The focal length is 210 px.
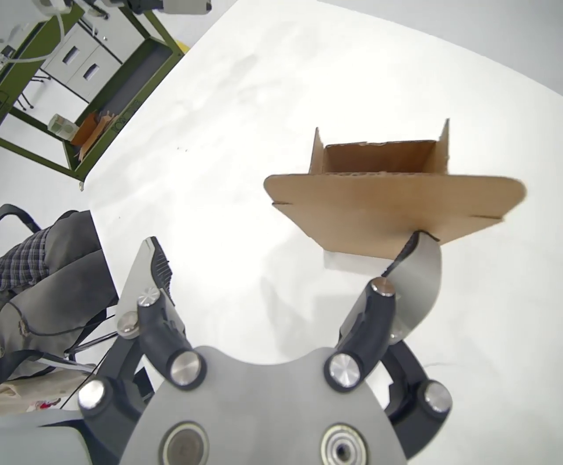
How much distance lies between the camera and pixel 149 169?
1.266ft

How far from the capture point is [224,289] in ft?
0.91

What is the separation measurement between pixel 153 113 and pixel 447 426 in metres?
0.63

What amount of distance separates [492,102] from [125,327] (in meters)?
0.36

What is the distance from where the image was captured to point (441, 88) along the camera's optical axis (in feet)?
0.76

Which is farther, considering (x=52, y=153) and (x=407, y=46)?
(x=52, y=153)

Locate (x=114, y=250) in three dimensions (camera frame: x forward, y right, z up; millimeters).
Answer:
(369, -294, -55)

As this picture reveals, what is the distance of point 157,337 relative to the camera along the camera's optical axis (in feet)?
0.21

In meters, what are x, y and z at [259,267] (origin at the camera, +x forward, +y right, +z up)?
(0.266, -0.022, -0.059)

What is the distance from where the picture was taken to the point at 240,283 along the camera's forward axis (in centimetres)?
27.0

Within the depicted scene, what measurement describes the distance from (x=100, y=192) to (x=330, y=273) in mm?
487

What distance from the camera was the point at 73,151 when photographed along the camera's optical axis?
799 millimetres

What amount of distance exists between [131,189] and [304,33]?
411 millimetres

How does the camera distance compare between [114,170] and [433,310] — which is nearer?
[433,310]

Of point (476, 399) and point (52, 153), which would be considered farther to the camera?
point (52, 153)

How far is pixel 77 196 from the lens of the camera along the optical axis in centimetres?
150.3

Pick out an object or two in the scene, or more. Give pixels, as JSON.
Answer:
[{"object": "carton", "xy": [396, 207]}]

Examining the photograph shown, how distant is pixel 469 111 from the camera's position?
0.702 feet
